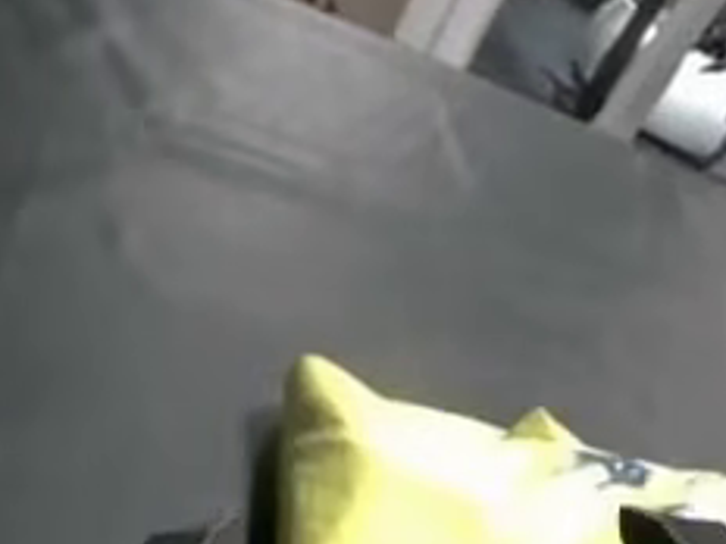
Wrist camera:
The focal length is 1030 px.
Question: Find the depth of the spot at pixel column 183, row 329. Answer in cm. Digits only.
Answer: 34.9

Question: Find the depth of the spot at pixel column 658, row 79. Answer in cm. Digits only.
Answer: 163.9

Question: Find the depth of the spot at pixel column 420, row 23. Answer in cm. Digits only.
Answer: 127.1

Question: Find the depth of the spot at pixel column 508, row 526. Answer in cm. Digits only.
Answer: 28.7

